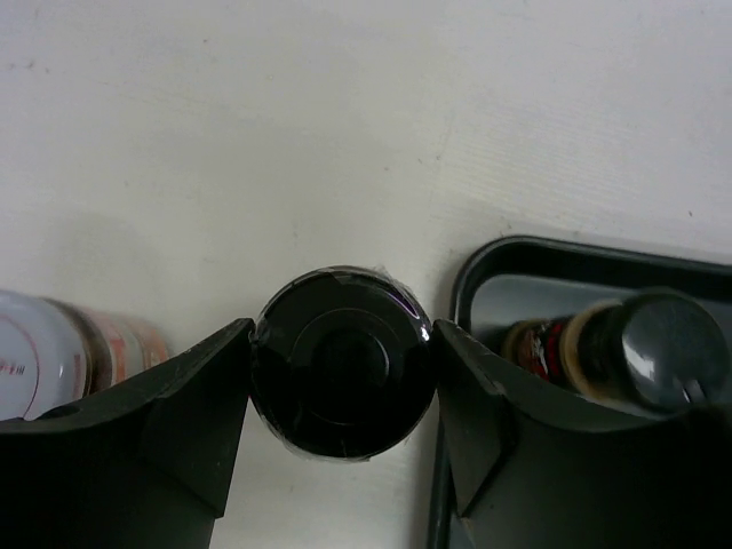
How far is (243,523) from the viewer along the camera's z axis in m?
0.223

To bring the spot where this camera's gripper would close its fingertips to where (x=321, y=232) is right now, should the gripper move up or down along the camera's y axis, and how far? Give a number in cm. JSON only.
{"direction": "up", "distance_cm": 4.4}

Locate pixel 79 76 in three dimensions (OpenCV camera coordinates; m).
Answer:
(-0.164, -0.121, 0.260)

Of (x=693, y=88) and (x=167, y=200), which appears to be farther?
(x=693, y=88)

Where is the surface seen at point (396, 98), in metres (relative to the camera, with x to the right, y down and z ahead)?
(0.023, -0.110, 0.268)

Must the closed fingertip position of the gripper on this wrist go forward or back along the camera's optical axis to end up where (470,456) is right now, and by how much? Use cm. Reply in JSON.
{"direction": "back", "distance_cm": 4.9}

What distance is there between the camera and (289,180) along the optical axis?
0.837 ft

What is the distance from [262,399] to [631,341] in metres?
0.117

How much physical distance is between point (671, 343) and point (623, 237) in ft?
0.453

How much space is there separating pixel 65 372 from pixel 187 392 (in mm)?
77

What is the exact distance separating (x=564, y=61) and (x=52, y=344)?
1.019ft

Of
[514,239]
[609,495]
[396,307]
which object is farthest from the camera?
[514,239]

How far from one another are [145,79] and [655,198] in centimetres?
31.3

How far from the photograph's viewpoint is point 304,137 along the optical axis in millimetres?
260

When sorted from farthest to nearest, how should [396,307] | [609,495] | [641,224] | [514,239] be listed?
[641,224], [514,239], [396,307], [609,495]

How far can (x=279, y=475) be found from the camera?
0.747ft

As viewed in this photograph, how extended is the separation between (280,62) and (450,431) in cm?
23.7

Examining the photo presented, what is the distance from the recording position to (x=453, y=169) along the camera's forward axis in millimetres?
261

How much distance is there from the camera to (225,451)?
0.397ft

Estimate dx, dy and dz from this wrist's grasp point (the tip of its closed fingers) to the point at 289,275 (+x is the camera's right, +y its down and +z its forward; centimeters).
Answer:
(-3.2, -2.0, 9.6)

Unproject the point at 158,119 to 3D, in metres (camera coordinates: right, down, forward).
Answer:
(-0.116, -0.094, 0.258)

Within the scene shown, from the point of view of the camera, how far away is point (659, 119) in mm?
275

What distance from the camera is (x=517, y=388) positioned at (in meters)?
0.086

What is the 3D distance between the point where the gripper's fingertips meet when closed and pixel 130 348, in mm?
102

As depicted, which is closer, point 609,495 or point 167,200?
point 609,495

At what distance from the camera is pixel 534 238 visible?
0.230 meters

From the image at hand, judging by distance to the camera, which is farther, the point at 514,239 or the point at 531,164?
the point at 531,164
